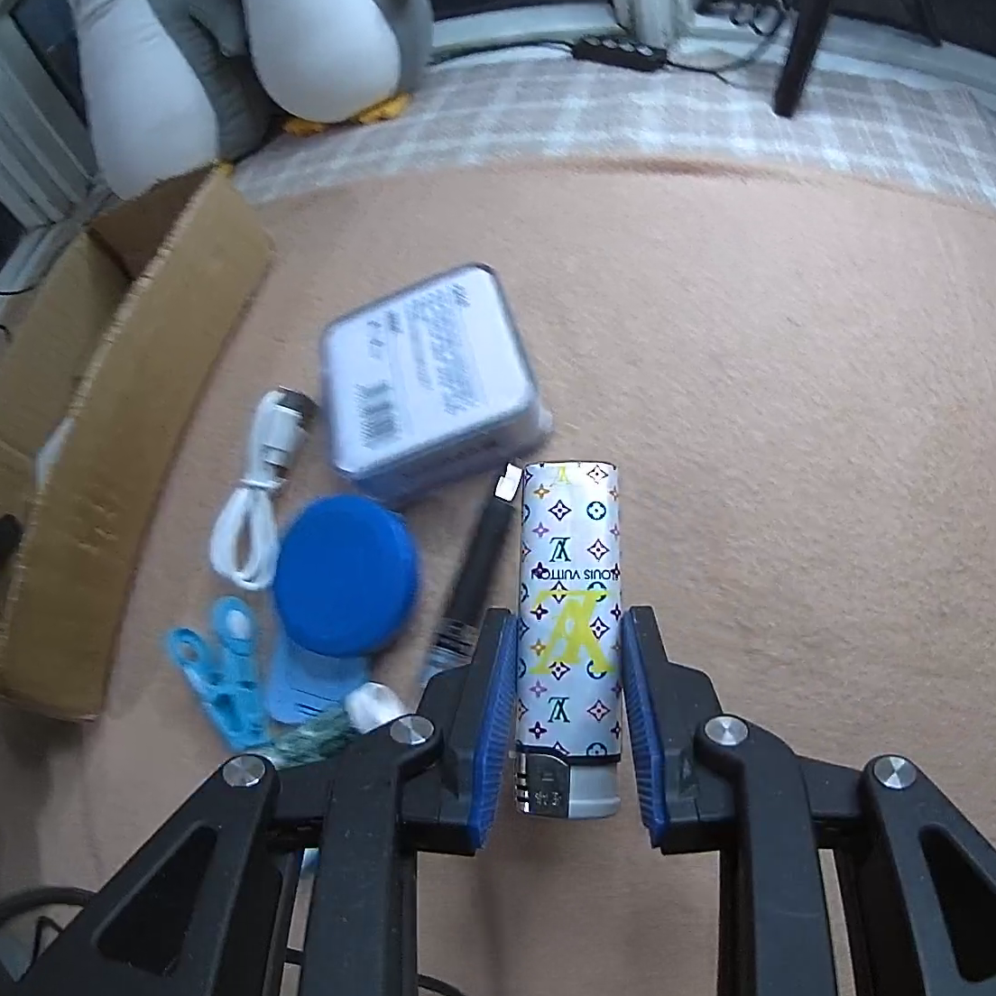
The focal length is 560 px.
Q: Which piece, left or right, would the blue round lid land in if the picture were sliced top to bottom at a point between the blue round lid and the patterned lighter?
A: left
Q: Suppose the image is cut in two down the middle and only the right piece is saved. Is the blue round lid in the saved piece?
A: no
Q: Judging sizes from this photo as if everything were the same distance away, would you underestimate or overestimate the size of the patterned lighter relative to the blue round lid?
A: overestimate
